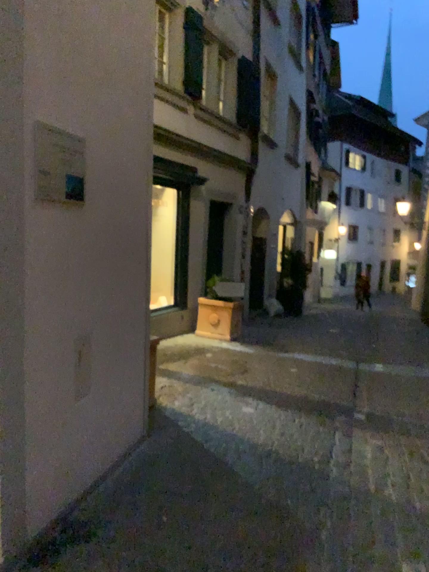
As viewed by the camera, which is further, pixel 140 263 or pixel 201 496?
pixel 140 263

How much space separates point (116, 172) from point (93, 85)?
457mm

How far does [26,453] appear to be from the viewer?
189cm

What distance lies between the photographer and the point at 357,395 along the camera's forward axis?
431 cm

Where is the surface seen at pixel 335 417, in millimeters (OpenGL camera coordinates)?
(952, -1082, -3758)

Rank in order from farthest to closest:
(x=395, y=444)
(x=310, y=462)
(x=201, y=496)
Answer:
(x=395, y=444), (x=310, y=462), (x=201, y=496)

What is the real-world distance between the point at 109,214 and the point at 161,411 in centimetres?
173

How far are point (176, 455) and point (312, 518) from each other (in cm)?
90

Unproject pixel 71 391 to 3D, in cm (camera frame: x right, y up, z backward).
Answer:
(-65, -51, -219)

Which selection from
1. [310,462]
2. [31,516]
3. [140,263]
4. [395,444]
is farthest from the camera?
[395,444]

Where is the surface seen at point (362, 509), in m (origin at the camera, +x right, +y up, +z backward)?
(0.75, -1.17, -2.43)

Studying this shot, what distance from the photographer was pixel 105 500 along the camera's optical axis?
2.32m

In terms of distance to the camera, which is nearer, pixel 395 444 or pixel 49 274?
pixel 49 274

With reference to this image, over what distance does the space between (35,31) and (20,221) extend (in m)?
0.71

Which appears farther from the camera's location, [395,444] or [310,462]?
[395,444]

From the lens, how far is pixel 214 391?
164 inches

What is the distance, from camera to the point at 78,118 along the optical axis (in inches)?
83.2

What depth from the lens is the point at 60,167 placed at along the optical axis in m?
1.98

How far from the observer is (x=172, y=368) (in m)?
4.73

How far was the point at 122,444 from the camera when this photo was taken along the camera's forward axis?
2797 millimetres

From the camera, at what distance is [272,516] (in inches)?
90.8

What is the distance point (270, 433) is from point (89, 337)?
162cm

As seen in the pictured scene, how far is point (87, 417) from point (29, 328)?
70 centimetres
